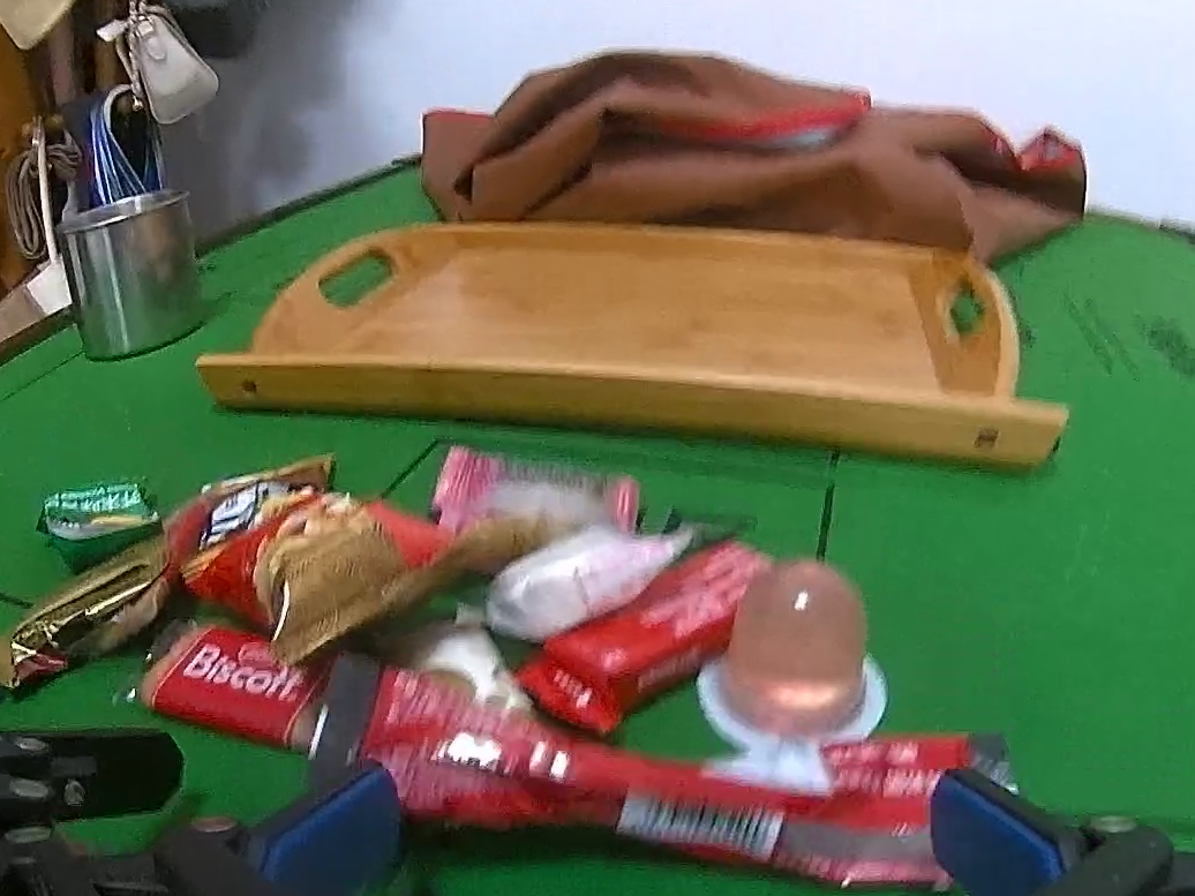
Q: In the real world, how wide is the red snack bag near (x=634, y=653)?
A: 2.4 centimetres
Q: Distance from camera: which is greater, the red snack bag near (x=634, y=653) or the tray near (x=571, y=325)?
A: the tray
